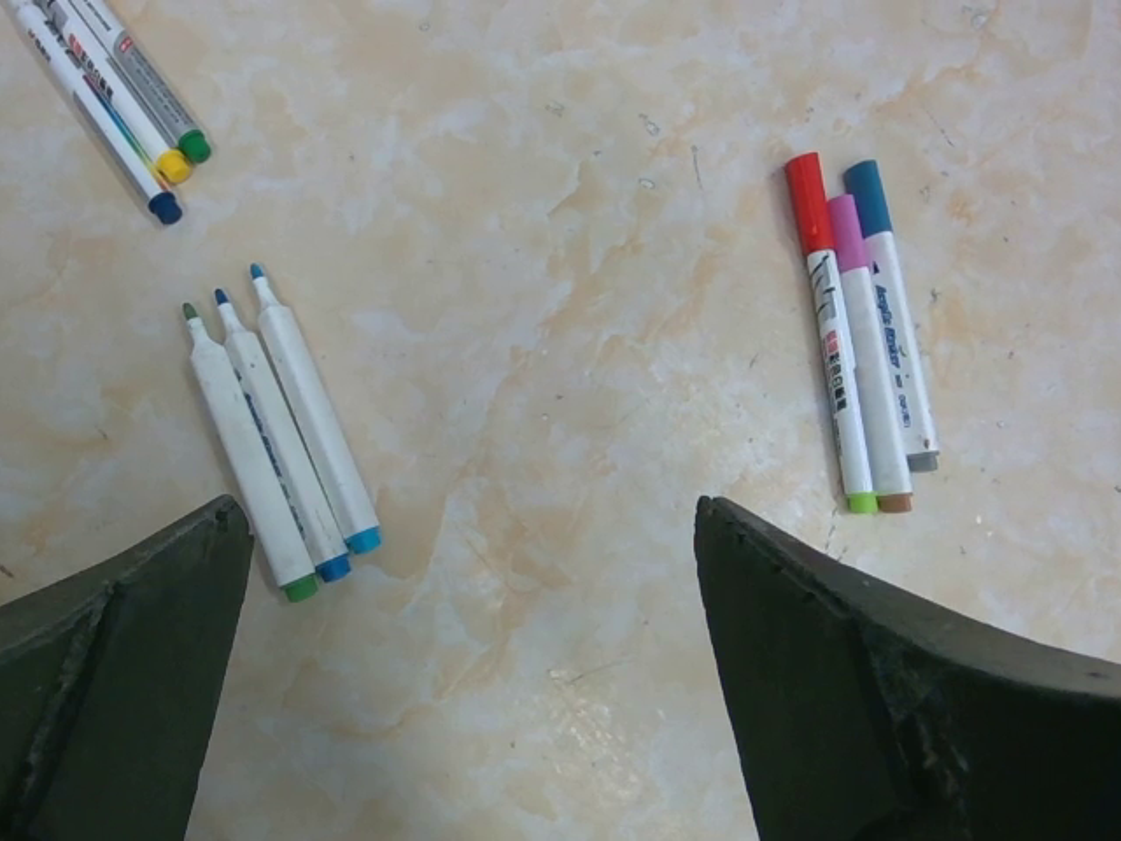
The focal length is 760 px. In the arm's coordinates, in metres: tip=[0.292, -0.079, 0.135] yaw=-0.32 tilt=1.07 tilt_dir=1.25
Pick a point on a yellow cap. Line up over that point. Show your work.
Yellow cap: pixel (172, 165)
Spot straight below the gripper: (472, 544)
Offset right in the image ≈ -0.110 m
Offset up in the image ≈ 0.136 m
Image right, in the arm's axes = (cos(yaw), sin(yaw)) = (cos(-0.32), sin(-0.32)) = (0.949, -0.315)
Image up, in the arm's axes = (-sin(yaw), cos(yaw)) = (0.315, 0.949)
Move = offset right × image right + offset up × image up = -0.110 × (0.949, -0.315) + 0.136 × (0.315, 0.949) = (-0.062, 0.164) m
Target = tip + move = (0.292, -0.079) + (-0.062, 0.164) = (0.230, 0.085) m
Length of the move = √((-0.062)² + 0.164²) = 0.175 m
Lined up before moving (within 0.02 m)? 0.175 ≥ 0.02, so no
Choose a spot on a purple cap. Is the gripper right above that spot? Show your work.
Purple cap: pixel (843, 205)
Spot straight below the gripper: (472, 544)
Offset right in the image ≈ 0.143 m
Offset up in the image ≈ 0.128 m
Image right, in the arm's axes = (cos(yaw), sin(yaw)) = (cos(-0.32), sin(-0.32)) = (0.949, -0.315)
Image up, in the arm's axes = (-sin(yaw), cos(yaw)) = (0.315, 0.949)
Move = offset right × image right + offset up × image up = 0.143 × (0.949, -0.315) + 0.128 × (0.315, 0.949) = (0.176, 0.076) m
Target = tip + move = (0.292, -0.079) + (0.176, 0.076) = (0.468, -0.003) m
Length of the move = √(0.176² + 0.076²) = 0.192 m
Lined up (within 0.02 m)? 0.192 ≥ 0.02, so no
